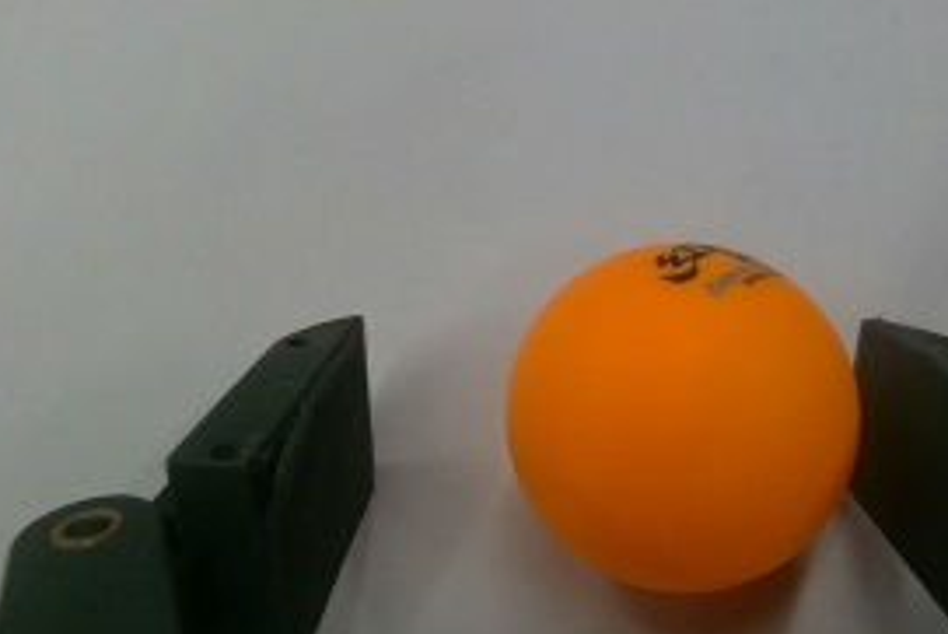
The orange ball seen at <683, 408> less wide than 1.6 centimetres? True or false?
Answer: false
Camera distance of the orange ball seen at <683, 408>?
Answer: 0.075 metres
